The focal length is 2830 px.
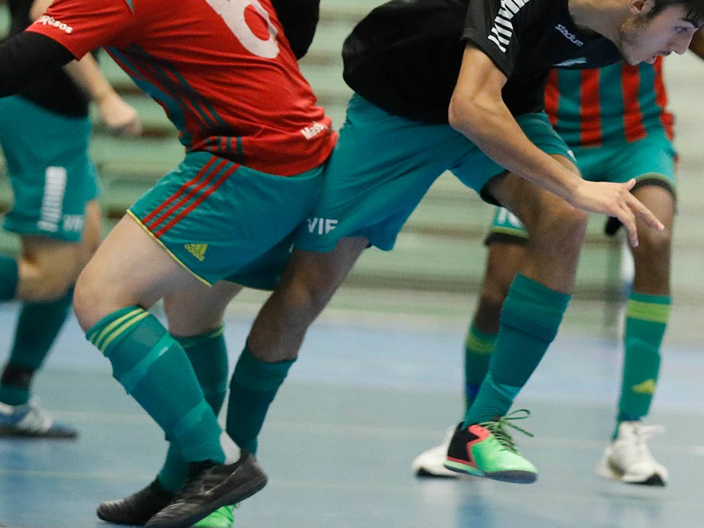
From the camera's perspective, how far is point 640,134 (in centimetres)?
896

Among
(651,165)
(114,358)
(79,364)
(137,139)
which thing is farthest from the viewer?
(137,139)

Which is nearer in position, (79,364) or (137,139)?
(79,364)

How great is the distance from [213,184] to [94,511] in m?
1.01

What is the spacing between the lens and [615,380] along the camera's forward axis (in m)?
14.6

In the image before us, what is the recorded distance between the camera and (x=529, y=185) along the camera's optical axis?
6.75 m

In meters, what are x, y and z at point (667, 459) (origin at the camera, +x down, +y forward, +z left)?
(0.67, 9.66, -1.08)

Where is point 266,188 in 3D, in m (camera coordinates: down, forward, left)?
(-0.17, 6.25, 0.19)

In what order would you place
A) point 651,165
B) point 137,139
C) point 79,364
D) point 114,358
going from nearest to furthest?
point 114,358 → point 651,165 → point 79,364 → point 137,139

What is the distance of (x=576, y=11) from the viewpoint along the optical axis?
6147 mm

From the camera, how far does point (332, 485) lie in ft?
25.8

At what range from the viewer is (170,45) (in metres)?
6.19

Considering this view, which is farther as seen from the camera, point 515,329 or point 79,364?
point 79,364

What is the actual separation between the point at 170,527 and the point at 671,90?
47.7 feet

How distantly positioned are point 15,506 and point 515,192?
1.41 m

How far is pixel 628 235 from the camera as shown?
230 inches

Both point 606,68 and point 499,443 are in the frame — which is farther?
point 606,68

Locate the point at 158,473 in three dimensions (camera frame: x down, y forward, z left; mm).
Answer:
(517, 7032, 477)

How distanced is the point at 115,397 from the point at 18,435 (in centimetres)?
227

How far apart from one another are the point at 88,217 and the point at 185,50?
3414mm

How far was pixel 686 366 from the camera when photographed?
16.9 meters

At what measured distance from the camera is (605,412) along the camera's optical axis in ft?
39.4

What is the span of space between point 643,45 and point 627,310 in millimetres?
2744
